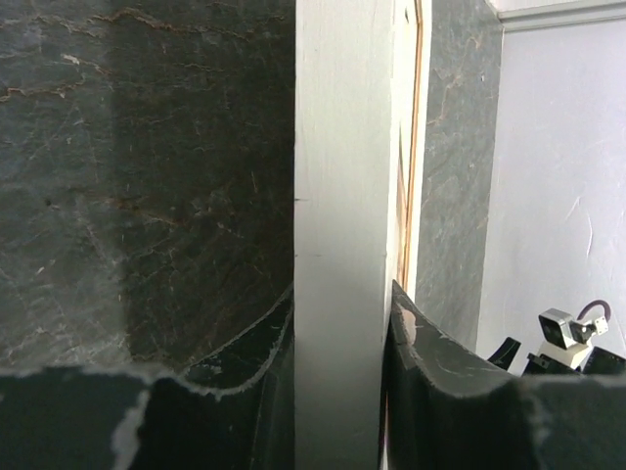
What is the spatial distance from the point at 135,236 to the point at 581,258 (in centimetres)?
72.1

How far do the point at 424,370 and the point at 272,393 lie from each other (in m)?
0.026

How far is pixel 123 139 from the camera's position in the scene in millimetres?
183

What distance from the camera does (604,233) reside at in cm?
65.2

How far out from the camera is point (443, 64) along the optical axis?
18.19 inches

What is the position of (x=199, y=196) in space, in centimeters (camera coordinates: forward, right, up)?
(21.7, -5.6, 1.9)

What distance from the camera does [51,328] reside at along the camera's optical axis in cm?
16.9

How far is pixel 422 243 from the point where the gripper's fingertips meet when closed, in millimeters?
342

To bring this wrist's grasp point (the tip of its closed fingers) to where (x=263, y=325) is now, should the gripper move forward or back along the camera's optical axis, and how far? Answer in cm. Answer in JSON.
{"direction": "back", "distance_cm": 4.7}

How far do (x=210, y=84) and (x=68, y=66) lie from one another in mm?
66

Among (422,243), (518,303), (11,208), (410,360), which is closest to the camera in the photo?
(410,360)

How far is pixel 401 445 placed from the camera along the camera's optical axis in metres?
0.080

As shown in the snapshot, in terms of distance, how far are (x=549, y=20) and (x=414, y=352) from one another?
0.768 metres

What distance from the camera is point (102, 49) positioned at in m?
0.172

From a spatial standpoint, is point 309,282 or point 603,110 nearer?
point 309,282

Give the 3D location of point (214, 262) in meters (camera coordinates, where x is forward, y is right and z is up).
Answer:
(0.230, -0.052, -0.015)

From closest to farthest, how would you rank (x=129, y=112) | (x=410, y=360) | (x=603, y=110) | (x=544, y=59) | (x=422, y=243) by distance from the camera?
(x=410, y=360), (x=129, y=112), (x=422, y=243), (x=603, y=110), (x=544, y=59)

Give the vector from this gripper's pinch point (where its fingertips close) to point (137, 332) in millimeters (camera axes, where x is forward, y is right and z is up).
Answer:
(50, -91, -25)

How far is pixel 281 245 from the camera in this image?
27.2cm

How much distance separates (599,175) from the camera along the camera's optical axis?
2.120 ft

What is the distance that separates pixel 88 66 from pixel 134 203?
0.183 feet

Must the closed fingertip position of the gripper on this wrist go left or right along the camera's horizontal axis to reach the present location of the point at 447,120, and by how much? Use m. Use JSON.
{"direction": "right", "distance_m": 0.150}

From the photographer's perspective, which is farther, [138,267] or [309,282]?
[138,267]

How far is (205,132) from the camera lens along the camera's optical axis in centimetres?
21.6

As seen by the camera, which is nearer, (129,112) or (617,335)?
(129,112)

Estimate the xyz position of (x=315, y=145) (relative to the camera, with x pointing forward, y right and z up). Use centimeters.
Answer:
(9.1, 0.1, 1.9)

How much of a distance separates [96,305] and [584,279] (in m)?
0.743
